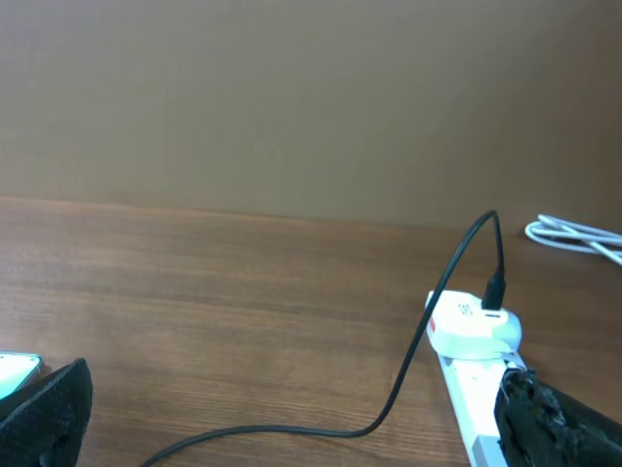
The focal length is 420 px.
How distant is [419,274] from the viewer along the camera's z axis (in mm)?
515

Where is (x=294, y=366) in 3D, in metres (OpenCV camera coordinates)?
(-0.014, 0.113, 0.358)

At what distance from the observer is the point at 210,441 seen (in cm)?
28.7

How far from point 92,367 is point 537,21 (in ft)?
2.033

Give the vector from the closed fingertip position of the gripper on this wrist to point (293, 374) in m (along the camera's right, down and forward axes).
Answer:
(-0.011, 0.083, 0.255)

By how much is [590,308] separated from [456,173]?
24.0 centimetres

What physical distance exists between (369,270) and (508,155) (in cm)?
27.2

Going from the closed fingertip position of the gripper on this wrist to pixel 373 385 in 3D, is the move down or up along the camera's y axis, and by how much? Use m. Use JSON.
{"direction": "down", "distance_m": 0.090}

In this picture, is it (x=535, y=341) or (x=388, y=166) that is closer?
(x=535, y=341)

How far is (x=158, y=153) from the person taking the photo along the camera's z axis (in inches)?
23.94

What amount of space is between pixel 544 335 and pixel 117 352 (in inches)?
15.96

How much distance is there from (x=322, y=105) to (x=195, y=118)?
7.04 inches

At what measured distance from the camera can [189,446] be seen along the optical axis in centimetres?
28.1

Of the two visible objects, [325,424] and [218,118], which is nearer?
[325,424]

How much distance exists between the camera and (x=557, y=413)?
76mm

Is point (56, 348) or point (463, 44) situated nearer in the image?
point (56, 348)

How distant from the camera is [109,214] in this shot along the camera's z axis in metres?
0.607

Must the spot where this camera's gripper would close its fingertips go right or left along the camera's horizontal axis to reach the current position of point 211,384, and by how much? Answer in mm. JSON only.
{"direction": "left", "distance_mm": 75}

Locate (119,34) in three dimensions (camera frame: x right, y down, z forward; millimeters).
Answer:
(-251, -261, 538)

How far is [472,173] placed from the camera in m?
0.613

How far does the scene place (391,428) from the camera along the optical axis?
309 millimetres

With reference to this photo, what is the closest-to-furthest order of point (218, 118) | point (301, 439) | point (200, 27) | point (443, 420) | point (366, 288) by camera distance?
point (301, 439) < point (443, 420) < point (366, 288) < point (200, 27) < point (218, 118)

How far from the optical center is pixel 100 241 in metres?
0.531

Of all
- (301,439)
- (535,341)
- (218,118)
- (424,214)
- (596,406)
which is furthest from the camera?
(424,214)

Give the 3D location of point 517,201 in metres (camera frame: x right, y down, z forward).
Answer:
(0.305, -0.047, 0.631)

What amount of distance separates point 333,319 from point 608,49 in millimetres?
488

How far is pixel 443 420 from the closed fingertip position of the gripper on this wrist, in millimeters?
269
